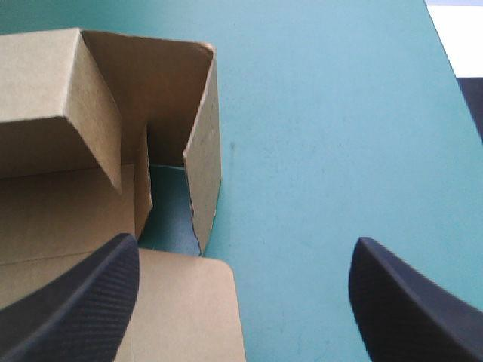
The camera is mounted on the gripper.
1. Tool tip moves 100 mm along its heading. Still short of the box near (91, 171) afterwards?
Yes.
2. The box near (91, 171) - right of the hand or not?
No.
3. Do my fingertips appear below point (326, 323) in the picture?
No.
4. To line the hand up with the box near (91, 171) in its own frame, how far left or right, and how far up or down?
Left: 170 mm / down: 85 mm.
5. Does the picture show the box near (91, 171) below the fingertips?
No.
